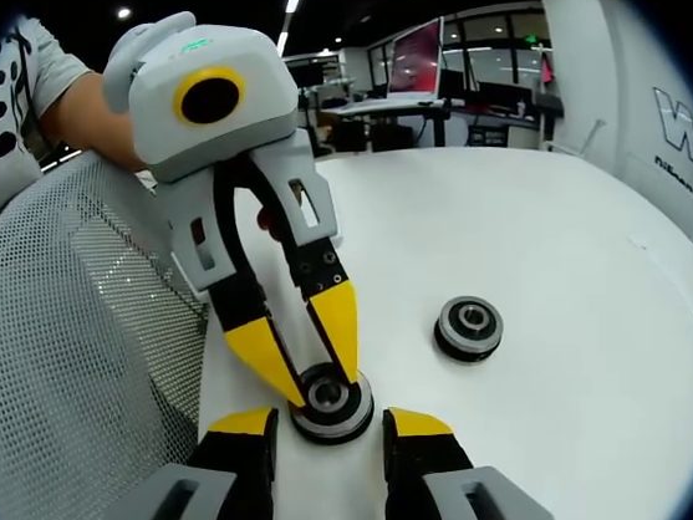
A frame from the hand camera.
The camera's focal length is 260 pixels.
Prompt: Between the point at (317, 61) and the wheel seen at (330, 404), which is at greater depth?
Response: point at (317, 61)

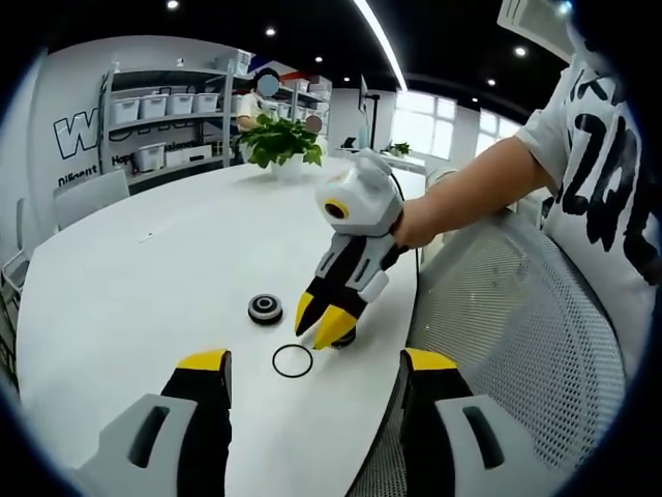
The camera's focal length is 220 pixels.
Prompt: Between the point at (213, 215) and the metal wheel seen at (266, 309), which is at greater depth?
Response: point at (213, 215)

